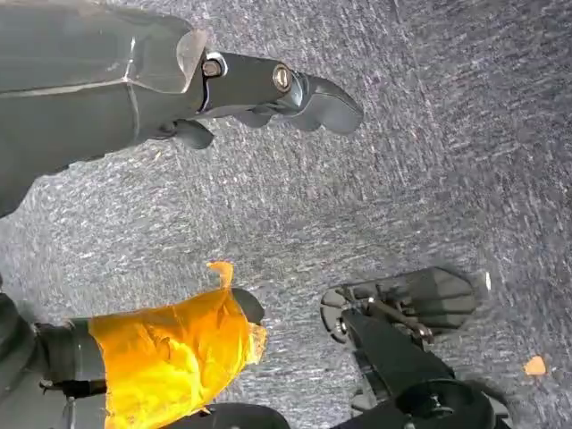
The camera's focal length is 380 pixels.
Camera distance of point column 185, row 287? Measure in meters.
The camera is 0.81 meters from point column 185, row 287.

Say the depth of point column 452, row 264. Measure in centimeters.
The depth is 58 centimeters.

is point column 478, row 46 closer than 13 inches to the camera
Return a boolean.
false

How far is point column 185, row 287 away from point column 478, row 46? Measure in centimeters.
Around 67 centimeters, point to point.

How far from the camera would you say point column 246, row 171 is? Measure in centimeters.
Point column 246, row 171 sits about 71 centimeters away.

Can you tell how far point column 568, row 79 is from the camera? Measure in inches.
I'd estimate 19 inches.

